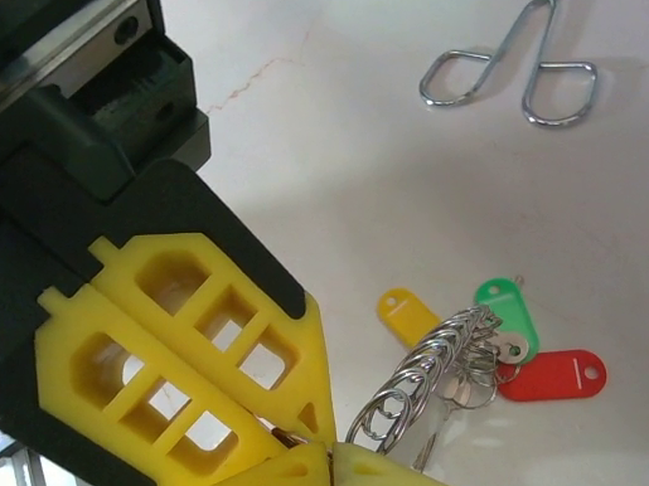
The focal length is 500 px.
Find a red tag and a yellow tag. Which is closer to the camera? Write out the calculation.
Red tag: at (568, 374), depth: about 22.8 cm
Yellow tag: at (402, 312), depth: about 26.6 cm
Comparison: 22.8 < 26.6
Answer: red tag
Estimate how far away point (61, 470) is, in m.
0.299
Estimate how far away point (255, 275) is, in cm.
9.3
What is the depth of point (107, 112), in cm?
10.3
